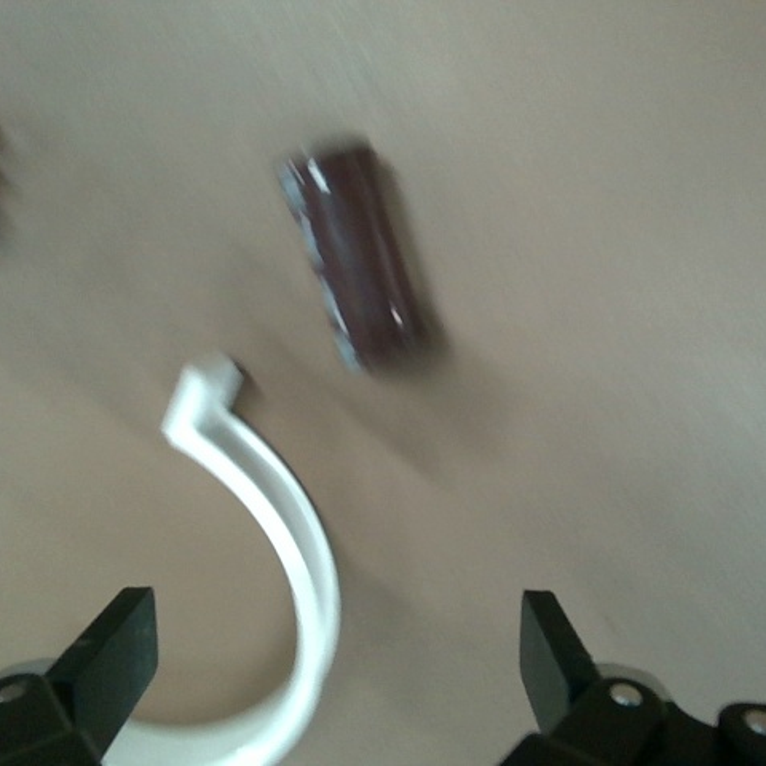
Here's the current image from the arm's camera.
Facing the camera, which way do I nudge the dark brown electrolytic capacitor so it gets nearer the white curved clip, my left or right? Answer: right
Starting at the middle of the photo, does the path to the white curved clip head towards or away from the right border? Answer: away from
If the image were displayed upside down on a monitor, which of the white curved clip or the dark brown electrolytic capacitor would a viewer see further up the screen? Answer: the white curved clip
